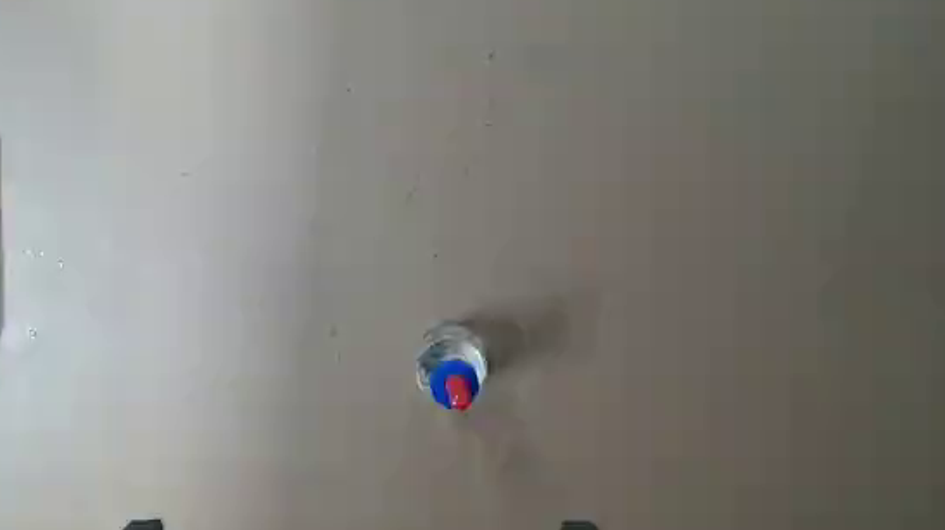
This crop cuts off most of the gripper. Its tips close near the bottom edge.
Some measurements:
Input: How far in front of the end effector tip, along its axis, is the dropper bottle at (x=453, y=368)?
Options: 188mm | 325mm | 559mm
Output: 325mm
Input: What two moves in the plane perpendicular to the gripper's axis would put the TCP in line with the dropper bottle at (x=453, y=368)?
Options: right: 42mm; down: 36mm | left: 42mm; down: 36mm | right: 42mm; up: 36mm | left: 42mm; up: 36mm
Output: right: 42mm; down: 36mm
